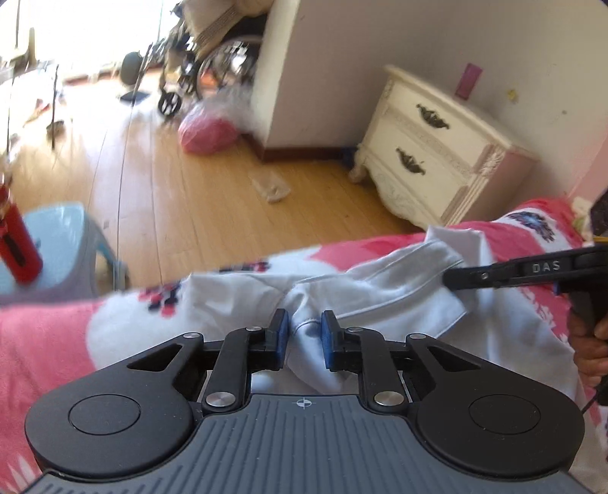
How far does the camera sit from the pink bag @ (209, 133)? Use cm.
108.2
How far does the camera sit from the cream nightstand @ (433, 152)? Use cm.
83.2
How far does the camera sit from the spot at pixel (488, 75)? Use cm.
88.0
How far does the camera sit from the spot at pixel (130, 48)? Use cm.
161.9
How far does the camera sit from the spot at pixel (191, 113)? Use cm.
111.3
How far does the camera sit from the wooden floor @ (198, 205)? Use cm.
92.7
